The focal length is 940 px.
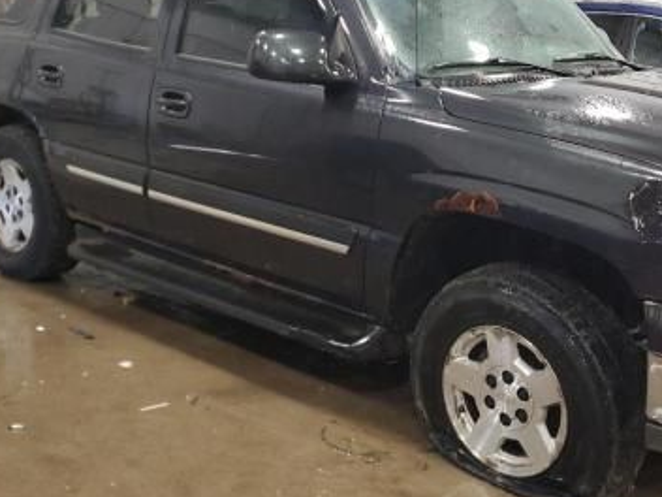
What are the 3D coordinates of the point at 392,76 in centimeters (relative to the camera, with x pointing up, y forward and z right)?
(57, 309, 20)

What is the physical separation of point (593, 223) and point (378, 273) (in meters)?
0.84

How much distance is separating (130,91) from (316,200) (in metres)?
1.10

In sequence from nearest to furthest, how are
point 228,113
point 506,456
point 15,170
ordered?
point 506,456 → point 228,113 → point 15,170

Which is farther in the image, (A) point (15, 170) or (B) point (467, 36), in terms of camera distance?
(A) point (15, 170)

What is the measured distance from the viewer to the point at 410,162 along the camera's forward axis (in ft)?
9.78

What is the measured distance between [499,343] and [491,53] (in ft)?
3.61

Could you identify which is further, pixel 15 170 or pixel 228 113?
pixel 15 170

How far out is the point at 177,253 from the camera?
4.02 metres

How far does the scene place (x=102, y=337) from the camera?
14.1 ft

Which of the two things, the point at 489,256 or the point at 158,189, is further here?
the point at 158,189

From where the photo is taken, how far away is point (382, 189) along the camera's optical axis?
121 inches

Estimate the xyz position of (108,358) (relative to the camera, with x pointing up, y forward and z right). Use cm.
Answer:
(-45, 407, -92)

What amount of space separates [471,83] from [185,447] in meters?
1.57

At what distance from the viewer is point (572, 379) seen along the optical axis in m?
2.68

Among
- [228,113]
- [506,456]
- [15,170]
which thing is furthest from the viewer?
[15,170]

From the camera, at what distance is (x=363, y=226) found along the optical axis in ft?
10.4

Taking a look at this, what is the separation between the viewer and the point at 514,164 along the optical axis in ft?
8.97

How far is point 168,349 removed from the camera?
13.7ft

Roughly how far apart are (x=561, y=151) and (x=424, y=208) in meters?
0.50

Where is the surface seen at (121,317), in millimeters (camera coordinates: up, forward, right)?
(-318, 4571, -980)

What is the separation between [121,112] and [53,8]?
796 mm

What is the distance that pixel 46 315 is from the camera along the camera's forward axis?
14.9 ft
